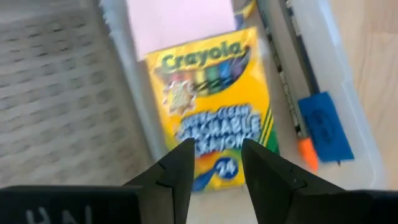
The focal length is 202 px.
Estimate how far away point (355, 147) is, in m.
0.151
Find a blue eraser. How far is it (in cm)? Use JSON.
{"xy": [324, 126], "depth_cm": 14.7}
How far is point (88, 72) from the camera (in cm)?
17.6
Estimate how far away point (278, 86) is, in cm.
15.8
